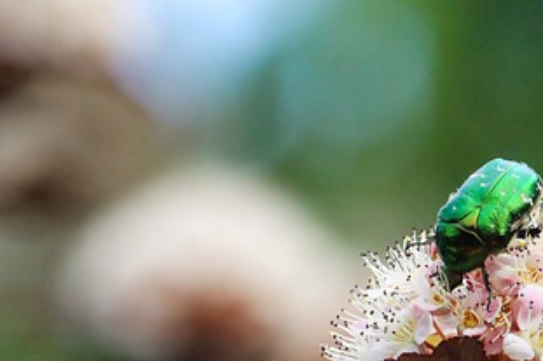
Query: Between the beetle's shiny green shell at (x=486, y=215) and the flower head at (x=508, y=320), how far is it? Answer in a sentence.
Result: The flower head at (x=508, y=320) and the beetle's shiny green shell at (x=486, y=215) sit about 1.4 centimetres from each other.
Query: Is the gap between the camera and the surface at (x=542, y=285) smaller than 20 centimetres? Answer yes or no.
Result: no
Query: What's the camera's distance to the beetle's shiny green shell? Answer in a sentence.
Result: The estimated depth of the beetle's shiny green shell from the camera is 26.3 centimetres.
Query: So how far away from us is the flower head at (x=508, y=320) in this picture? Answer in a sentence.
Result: The flower head at (x=508, y=320) appears at a camera distance of 25.8 centimetres.
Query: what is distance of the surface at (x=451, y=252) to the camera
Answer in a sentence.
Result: Measured from the camera, the surface at (x=451, y=252) is 26.1 centimetres away.
